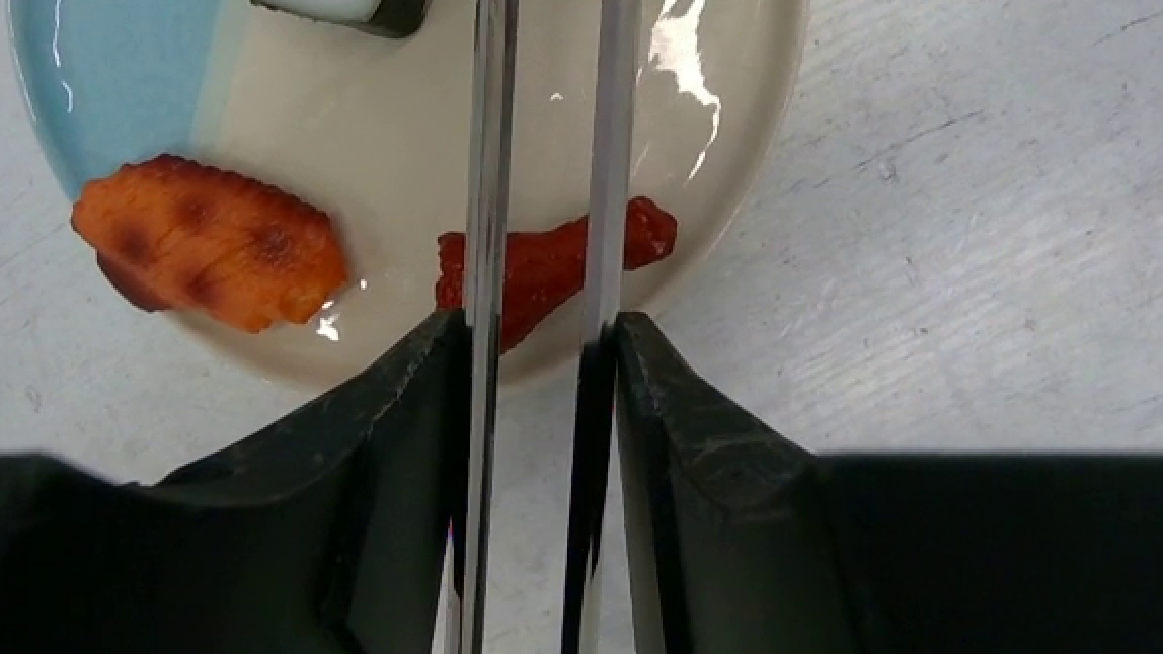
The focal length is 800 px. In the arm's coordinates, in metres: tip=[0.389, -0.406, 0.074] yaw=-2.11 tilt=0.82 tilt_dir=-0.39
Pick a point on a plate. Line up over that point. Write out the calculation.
Plate: at (144, 59)
Spot straight below the gripper: (574, 296)
Offset right in the image ≈ -0.121 m
Offset up in the image ≈ 0.060 m
Image right, in the arm's axes = (cos(yaw), sin(yaw)) = (cos(-2.11), sin(-2.11)) = (-0.513, -0.858)
Image up, in the arm's axes = (-sin(yaw), cos(yaw)) = (0.858, -0.513)
Move = offset right × image right + offset up × image up = -0.121 × (-0.513, -0.858) + 0.060 × (0.858, -0.513) = (0.114, 0.073) m
New position = tip + move = (0.389, -0.406) + (0.114, 0.073) = (0.503, -0.333) m
Length of the move = √(0.114² + 0.073²) = 0.135 m
Lined up to begin with (within 0.02 m)? 0.135 ≥ 0.02, so no
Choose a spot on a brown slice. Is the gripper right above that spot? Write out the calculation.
Brown slice: at (189, 235)
Spot straight below the gripper: (574, 296)
Offset right in the image ≈ -0.096 m
Offset up in the image ≈ 0.014 m
Image right, in the arm's axes = (cos(yaw), sin(yaw)) = (cos(-2.11), sin(-2.11)) = (-0.513, -0.858)
Image up, in the arm's axes = (-sin(yaw), cos(yaw)) = (0.858, -0.513)
Move = offset right × image right + offset up × image up = -0.096 × (-0.513, -0.858) + 0.014 × (0.858, -0.513) = (0.061, 0.075) m
New position = tip + move = (0.389, -0.406) + (0.061, 0.075) = (0.450, -0.331) m
Length of the move = √(0.061² + 0.075²) = 0.097 m
Lined up (within 0.02 m)? 0.097 ≥ 0.02, so no
